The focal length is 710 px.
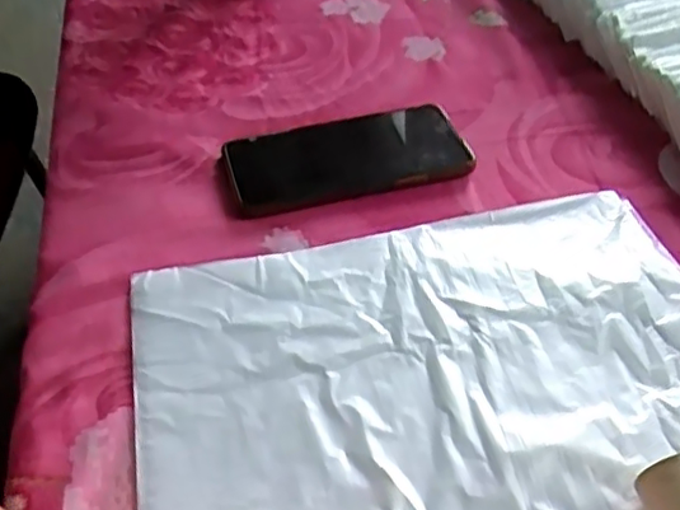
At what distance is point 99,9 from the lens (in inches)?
25.41

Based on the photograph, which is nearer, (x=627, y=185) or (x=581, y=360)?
(x=581, y=360)

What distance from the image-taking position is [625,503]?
0.316m

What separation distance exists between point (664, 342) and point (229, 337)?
231mm

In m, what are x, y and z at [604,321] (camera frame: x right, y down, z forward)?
(0.143, 0.036, 0.387)

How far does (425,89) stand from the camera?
0.544 m

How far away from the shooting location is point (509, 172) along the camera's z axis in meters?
0.487

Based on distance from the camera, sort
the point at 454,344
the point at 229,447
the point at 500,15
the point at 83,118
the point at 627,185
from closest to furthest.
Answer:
the point at 229,447, the point at 454,344, the point at 627,185, the point at 83,118, the point at 500,15

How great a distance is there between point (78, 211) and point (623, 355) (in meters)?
0.344

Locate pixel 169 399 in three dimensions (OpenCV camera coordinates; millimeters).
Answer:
(-87, 74, 366)

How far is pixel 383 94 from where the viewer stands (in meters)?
0.541

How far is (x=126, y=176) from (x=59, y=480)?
0.225m

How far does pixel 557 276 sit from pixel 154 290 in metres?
0.231

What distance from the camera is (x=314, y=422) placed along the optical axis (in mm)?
353

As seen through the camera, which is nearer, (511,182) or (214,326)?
(214,326)

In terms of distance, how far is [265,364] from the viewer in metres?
0.376

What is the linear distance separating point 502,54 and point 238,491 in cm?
41.0

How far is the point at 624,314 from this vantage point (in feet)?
1.275

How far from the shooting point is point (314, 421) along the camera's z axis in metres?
0.354

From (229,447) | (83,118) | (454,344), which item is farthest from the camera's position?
(83,118)

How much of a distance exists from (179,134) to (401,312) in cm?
22.8

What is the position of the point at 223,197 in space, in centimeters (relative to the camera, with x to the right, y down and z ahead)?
(-7.6, -3.7, 46.7)

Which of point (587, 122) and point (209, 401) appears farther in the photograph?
point (587, 122)
